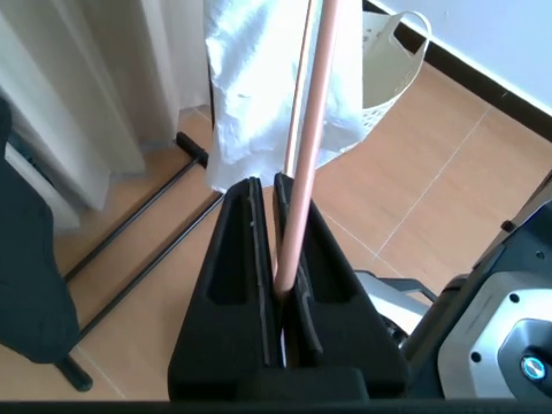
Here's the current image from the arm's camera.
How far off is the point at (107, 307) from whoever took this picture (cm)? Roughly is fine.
Roughly 110 cm
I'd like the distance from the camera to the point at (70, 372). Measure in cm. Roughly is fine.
Roughly 102 cm
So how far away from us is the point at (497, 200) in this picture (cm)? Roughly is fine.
Roughly 141 cm
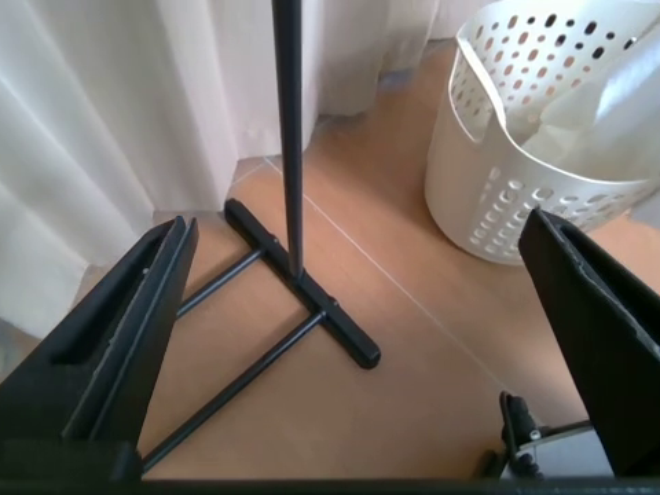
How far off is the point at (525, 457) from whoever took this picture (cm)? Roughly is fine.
Roughly 48 cm
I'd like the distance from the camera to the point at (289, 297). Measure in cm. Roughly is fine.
Roughly 82 cm
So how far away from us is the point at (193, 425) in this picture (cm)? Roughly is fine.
Roughly 69 cm
